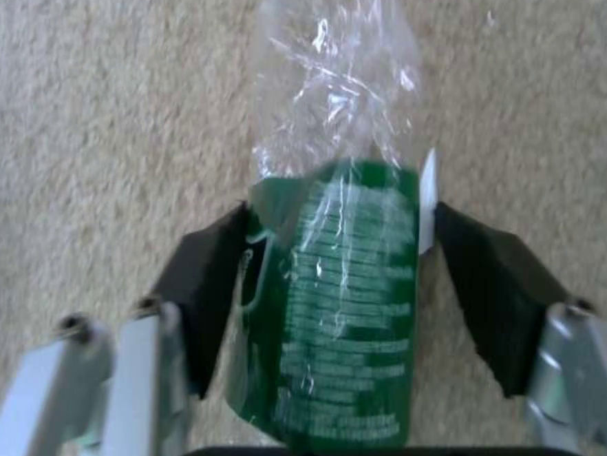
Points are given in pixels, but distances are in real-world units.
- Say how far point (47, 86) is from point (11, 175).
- 4.0 cm
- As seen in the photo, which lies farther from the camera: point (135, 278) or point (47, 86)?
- point (47, 86)
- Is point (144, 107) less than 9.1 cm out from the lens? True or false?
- false
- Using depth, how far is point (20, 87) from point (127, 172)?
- 8.5 cm
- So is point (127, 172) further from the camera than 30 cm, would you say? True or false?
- false
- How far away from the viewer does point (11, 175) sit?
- 17.7 cm
